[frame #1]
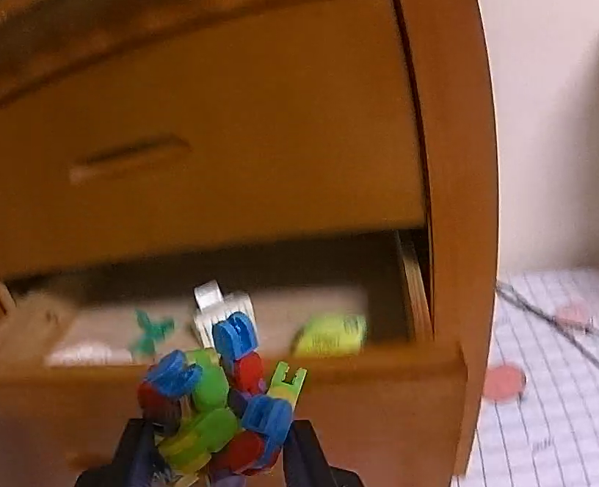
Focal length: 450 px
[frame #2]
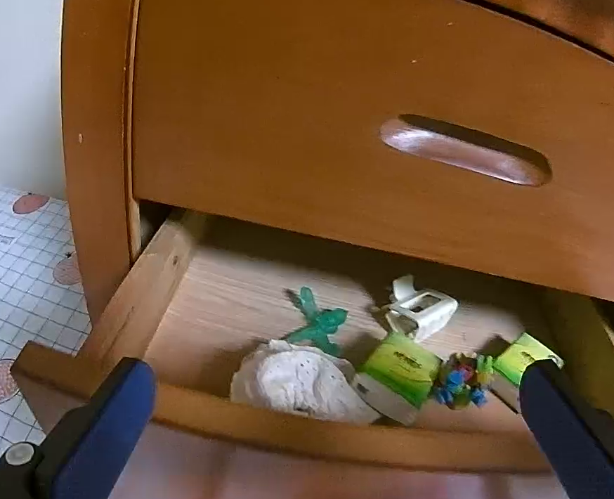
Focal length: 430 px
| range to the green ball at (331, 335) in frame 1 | 33cm |
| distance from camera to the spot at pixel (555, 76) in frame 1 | 56cm |
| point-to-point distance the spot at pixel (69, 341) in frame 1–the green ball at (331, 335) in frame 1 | 28cm |
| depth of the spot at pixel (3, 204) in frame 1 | 32cm |
